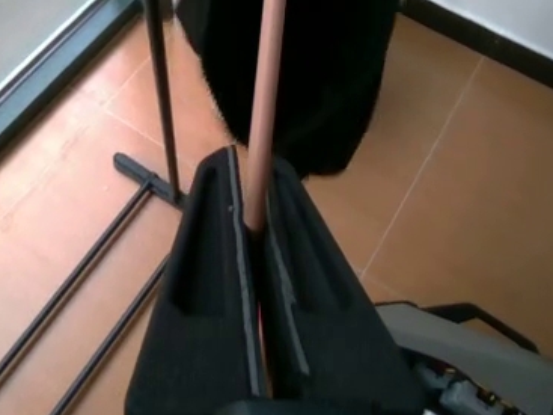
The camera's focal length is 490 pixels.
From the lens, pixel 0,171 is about 1.2 meters away.
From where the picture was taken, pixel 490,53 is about 1.6 meters away.
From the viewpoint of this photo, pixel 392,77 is 1.5 meters away.
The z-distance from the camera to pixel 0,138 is 1.2 meters.
